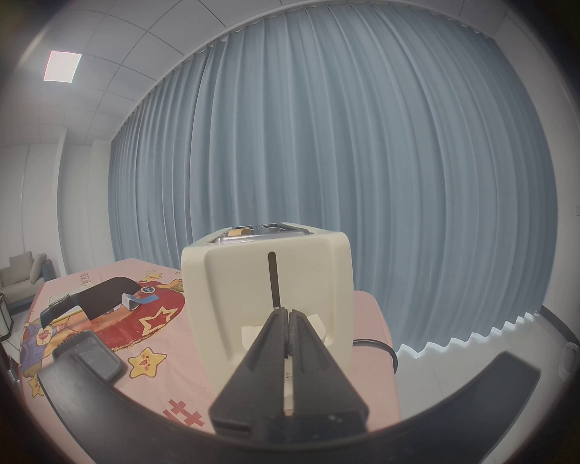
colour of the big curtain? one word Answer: Blue
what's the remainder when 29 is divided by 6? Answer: It's 5
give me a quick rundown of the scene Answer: A cream toaster sits on a table with a pink cartoon-print cloth, right in front of the black gripper jaws. A few dark objects lie on the cloth to the left. Behind it, a long pleated curtain covers most of the wall, and part of a sofa shows at far left.
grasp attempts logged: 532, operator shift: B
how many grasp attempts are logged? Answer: 532 grasp attempts are logged.
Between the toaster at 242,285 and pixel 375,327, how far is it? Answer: 22.6 cm
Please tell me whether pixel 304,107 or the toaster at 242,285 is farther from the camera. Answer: pixel 304,107
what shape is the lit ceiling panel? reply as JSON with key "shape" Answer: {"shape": "square"}
